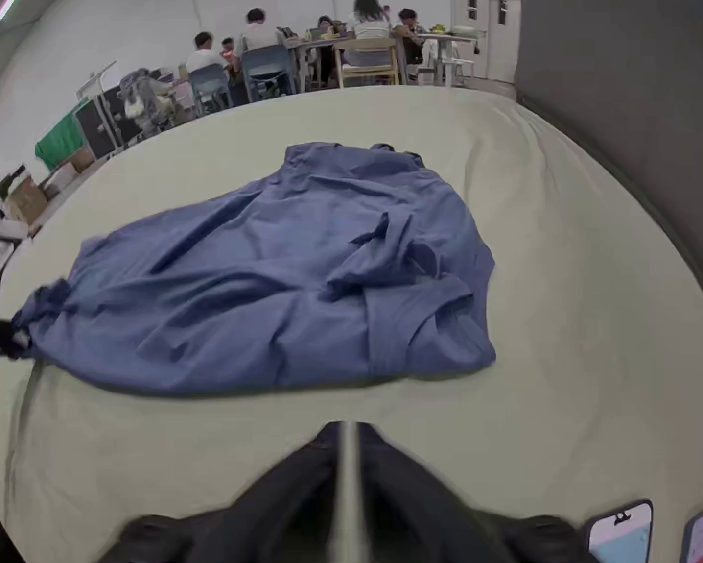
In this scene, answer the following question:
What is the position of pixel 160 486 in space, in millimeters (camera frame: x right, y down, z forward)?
(-156, 160, 147)

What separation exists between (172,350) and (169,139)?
3.583 ft

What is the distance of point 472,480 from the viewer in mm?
141

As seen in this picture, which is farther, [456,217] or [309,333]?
[456,217]

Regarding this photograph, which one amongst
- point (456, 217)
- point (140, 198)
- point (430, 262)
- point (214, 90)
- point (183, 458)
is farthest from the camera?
point (214, 90)

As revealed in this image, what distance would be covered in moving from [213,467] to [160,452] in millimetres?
57

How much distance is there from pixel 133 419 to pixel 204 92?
368.4 centimetres

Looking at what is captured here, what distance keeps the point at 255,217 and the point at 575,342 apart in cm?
37.9

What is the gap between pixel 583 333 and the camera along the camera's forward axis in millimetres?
198

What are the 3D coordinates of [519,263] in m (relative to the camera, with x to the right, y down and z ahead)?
(0.177, -0.023, 0.262)

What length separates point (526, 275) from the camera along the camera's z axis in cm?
25.1

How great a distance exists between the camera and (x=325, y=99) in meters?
0.83

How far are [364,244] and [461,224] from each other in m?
0.11

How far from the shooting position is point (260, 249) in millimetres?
298

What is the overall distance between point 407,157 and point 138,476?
483 mm

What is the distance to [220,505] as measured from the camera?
0.460 ft

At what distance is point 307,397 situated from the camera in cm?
19.4

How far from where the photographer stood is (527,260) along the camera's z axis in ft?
0.86

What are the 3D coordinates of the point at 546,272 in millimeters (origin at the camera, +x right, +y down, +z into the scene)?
(206, -14, 250)

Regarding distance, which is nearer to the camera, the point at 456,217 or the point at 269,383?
the point at 269,383

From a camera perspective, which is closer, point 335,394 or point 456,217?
point 335,394

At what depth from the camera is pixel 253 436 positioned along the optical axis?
176mm

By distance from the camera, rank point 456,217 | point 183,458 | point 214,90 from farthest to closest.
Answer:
point 214,90
point 456,217
point 183,458
